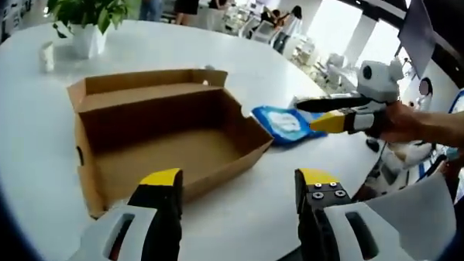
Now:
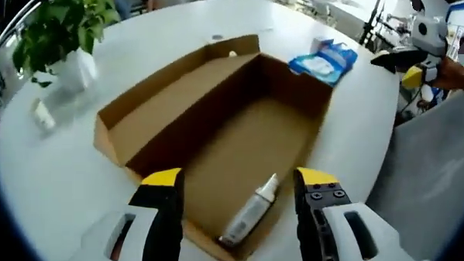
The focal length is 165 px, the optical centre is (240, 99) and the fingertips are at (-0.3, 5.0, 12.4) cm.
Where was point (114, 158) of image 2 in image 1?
[75, 107]
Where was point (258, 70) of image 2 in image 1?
[217, 102]
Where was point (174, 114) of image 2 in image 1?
[133, 99]
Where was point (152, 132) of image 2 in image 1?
[110, 103]
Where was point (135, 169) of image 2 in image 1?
[83, 121]
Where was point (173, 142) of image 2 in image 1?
[121, 121]
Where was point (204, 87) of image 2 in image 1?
[167, 93]
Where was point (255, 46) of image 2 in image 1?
[222, 81]
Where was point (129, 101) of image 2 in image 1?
[112, 82]
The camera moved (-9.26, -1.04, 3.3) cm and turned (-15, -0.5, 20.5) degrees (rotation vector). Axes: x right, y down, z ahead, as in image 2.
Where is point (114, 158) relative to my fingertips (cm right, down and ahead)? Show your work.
In image 1: (75, 107)
Lens distortion: too large to triangulate
Estimated depth ≈ 13.5 cm
Right of the camera ≈ -14.2 cm
Down from the camera ≈ 6.7 cm
From the fingertips = (right, down, depth) - fingertips = (-14.2, 6.7, 13.5) - (-0.3, 5.0, 12.4) = (-13.9, 1.7, 1.1) cm
Is that point where the fingertips would close? no
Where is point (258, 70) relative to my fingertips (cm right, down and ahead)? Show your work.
In image 1: (217, 102)
Lens distortion: small
Corrected for the turn = (217, 102) rotated by (15, 0.5, -20.5) degrees = (213, 67)
Shift in x = 213 - 258 = -45 px
Pixels from centre = 213 - 240 = -27 px
Depth = (focal length × move right - pixels from centre × move ahead) / shift = (165 × (-9.26) - (-27) × 3.3) / (-45) = (-1527.9 - (-89.1)) / (-45) = -1438.8 / (-45) = 32.0 cm
Right of the camera = (x - centre x) × depth / focal length = (258 - 240) × 32.0 / 165 = 3.5 cm
Down from the camera = (y - centre y) × depth / focal length = (70 - 99) × 32.0 / 165 = -5.6 cm
From the fingertips = (right, down, depth) - fingertips = (3.5, -5.6, 32.0) - (-0.3, 5.0, 12.4) = (3.8, -10.6, 19.6) cm
Is that point where the fingertips would close? no
